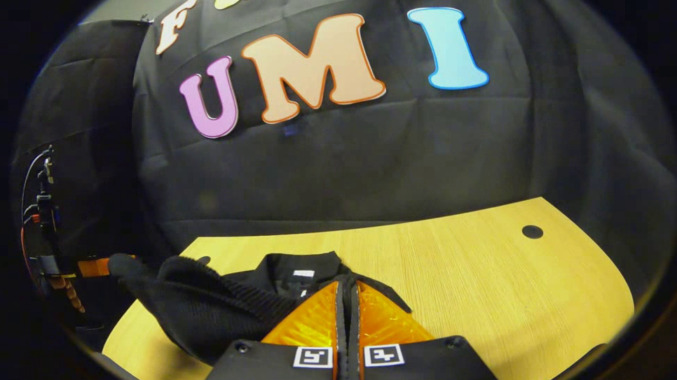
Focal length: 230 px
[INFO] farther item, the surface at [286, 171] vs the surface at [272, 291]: The surface at [286, 171].
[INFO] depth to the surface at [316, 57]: 53.6 centimetres.
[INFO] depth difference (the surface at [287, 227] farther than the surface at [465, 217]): 27.1 centimetres.
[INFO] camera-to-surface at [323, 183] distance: 69.4 centimetres.
